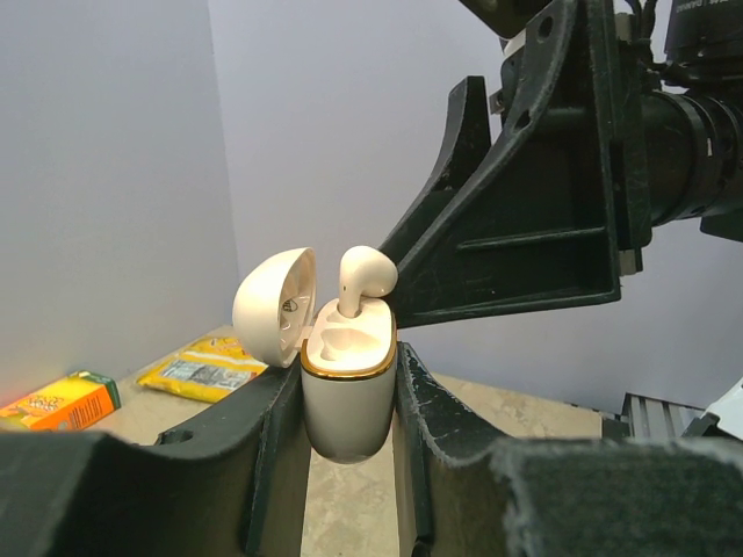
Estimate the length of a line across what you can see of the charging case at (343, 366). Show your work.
Physical size ~ 5.3 cm
Opposite edges: (268, 259), (388, 429)
Size in the image = sqrt((388 - 268)**2 + (429 - 259)**2) = 208 px
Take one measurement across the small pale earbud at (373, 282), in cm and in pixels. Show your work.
Physical size ~ 1.7 cm
Opposite edges: (340, 281), (395, 284)
Size in the image = sqrt((395 - 340)**2 + (284 - 281)**2) = 55 px
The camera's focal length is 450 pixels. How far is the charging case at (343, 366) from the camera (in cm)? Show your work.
Depth = focal length * physical size / size in the image = 450 * 5.3 / 208 = 11.5 cm
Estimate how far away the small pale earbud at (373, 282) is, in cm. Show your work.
Depth = focal length * physical size / size in the image = 450 * 1.7 / 55 = 13.9 cm
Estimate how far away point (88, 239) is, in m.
0.646
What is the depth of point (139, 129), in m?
0.695
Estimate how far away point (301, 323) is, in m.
0.124
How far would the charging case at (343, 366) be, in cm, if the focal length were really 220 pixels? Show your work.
Depth = focal length * physical size / size in the image = 220 * 5.3 / 208 = 5.6 cm
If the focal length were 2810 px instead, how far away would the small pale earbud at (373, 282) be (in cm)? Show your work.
Depth = focal length * physical size / size in the image = 2810 * 1.7 / 55 = 86.9 cm
